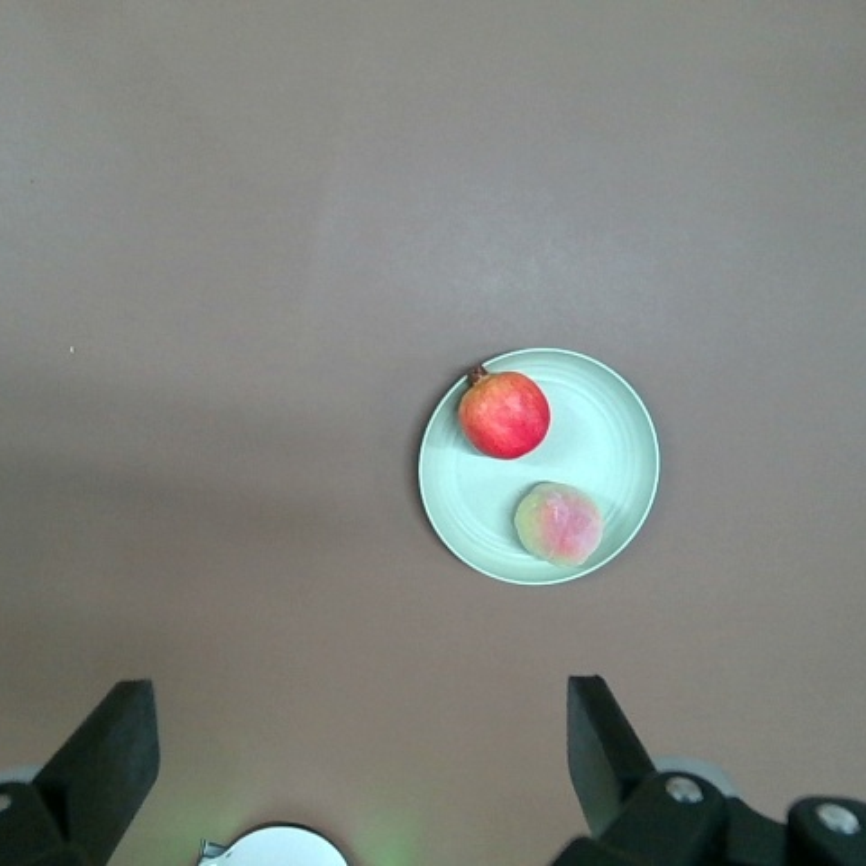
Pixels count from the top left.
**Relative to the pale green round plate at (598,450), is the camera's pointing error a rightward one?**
No.

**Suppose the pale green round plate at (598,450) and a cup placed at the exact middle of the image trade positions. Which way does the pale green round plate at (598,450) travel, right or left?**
Left.

